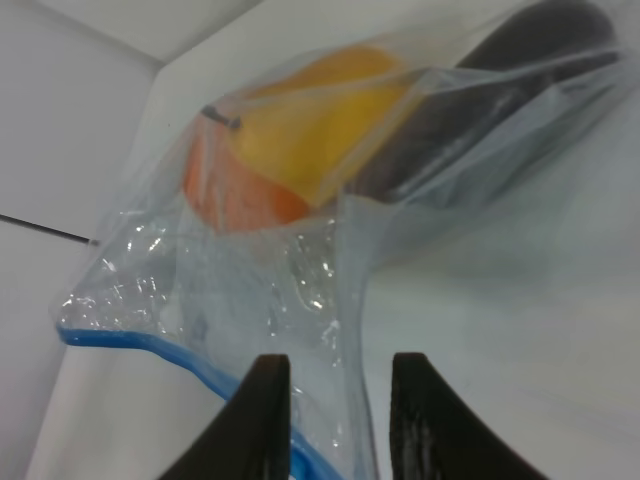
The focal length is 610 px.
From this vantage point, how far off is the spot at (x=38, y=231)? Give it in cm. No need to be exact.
74 cm.
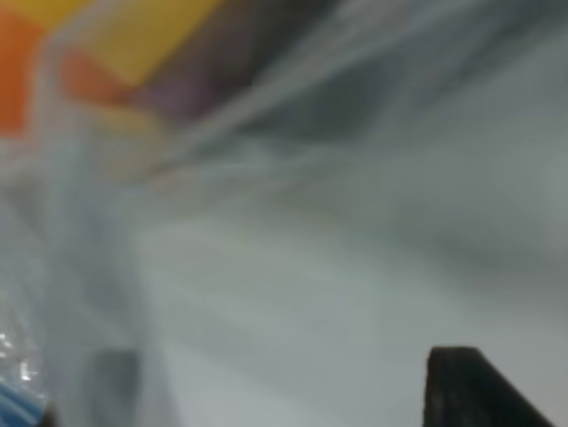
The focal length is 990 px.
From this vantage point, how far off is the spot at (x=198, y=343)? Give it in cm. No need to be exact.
23 cm.
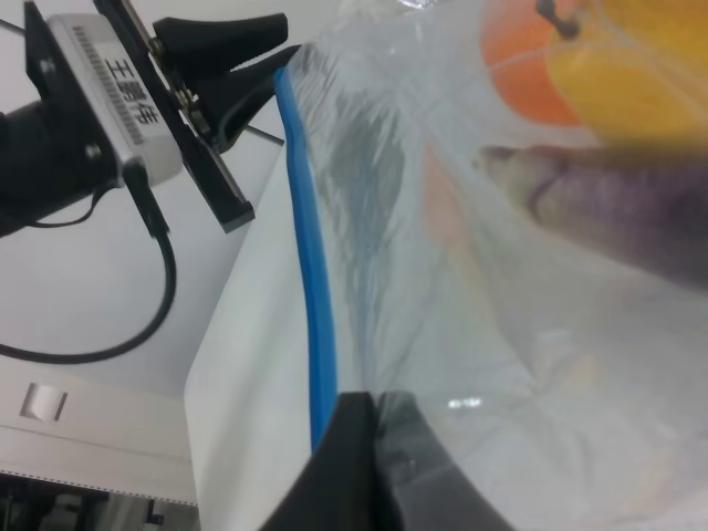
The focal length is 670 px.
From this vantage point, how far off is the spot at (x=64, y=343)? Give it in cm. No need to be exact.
84 cm.
